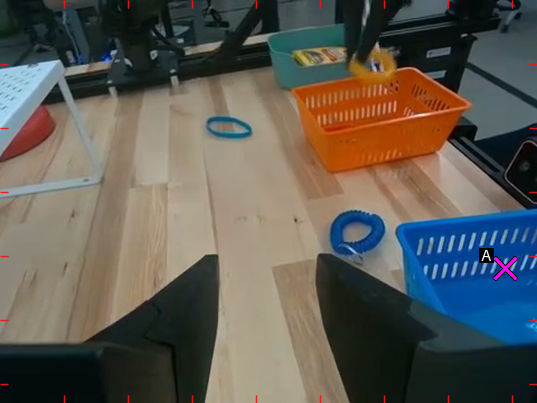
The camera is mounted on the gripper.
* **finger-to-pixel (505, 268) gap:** 0.23m.
